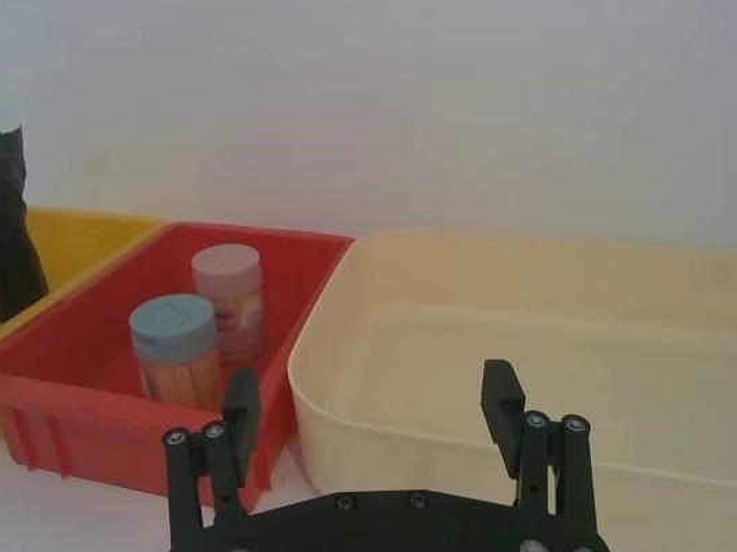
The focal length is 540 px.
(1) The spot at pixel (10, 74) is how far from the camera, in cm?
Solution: about 52.2 centimetres
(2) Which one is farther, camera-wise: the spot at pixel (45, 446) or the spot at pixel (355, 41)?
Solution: the spot at pixel (355, 41)
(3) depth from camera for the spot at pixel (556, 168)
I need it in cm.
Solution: about 49.0 centimetres
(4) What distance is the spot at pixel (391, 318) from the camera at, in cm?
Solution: about 47.9 centimetres
